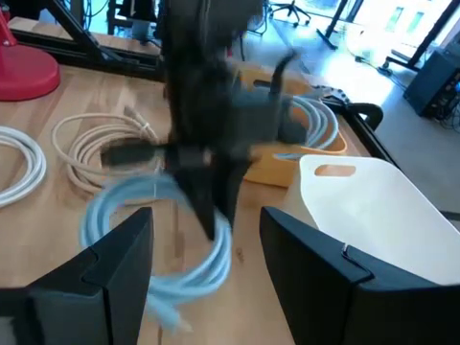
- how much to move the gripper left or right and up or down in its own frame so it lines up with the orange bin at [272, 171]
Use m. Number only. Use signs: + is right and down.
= (0.11, 0.09)
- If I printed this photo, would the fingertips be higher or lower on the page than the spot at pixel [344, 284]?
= higher
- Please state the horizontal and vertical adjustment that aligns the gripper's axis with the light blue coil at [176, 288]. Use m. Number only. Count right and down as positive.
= (-0.02, 0.09)
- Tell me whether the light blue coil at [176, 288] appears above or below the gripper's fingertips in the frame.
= below
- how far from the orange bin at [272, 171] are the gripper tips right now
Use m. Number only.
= 0.32
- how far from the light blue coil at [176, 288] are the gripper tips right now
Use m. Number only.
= 0.12
